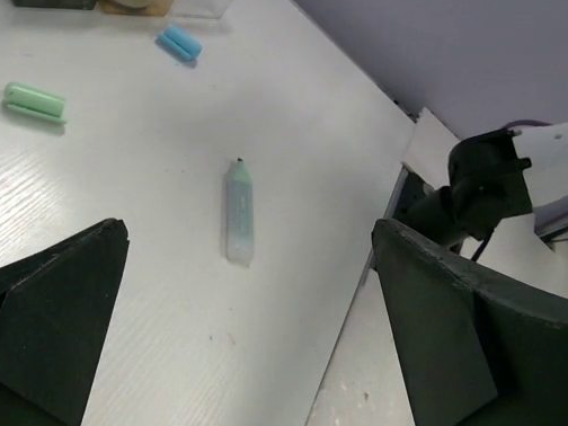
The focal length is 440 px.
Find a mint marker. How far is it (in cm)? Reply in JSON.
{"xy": [238, 180], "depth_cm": 39.5}
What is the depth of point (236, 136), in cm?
44.2
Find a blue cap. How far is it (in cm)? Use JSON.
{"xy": [176, 40], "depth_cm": 44.7}
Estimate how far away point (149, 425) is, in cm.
26.2
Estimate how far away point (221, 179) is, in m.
0.401
